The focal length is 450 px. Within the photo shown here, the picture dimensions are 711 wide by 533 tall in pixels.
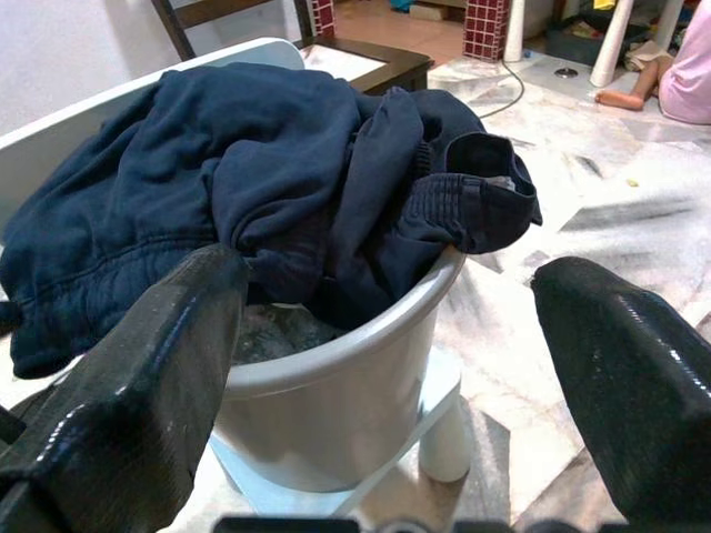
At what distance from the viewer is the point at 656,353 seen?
0.06 meters

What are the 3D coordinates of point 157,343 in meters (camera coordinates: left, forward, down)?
(0.029, 0.063, 0.012)

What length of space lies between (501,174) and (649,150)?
1346 millimetres

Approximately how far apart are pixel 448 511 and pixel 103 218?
0.70 m

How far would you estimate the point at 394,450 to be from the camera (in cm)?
50.3

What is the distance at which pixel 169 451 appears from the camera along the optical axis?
6.5 centimetres

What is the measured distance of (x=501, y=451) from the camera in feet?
2.58

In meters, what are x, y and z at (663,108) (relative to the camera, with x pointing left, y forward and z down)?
(-1.026, 1.488, -0.516)

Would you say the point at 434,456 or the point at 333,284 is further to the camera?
the point at 434,456

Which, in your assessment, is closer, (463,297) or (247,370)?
(247,370)

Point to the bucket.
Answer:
(333, 379)

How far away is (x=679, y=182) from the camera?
1.25m

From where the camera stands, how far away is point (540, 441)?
792mm

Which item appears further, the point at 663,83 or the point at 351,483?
the point at 663,83

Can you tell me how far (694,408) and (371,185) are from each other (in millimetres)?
247

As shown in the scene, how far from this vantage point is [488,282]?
3.467 feet

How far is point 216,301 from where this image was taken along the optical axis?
0.267 feet

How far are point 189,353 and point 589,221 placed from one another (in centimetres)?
127.2
